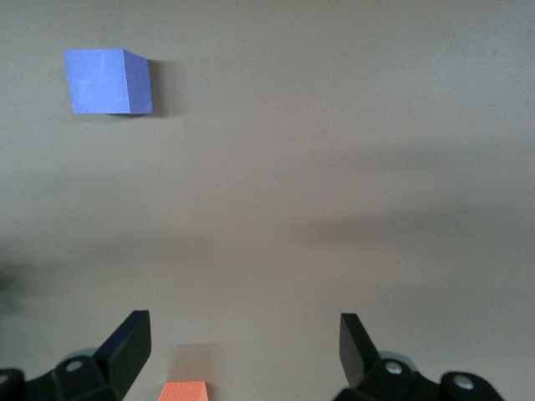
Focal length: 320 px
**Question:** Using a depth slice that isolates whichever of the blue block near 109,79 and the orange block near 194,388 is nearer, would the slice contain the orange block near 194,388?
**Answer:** no

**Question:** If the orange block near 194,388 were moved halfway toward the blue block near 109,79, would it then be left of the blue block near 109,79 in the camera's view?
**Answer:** no

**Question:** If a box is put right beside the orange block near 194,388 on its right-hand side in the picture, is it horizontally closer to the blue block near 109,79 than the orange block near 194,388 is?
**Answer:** no

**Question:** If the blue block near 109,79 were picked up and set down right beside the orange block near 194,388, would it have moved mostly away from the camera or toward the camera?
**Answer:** away from the camera

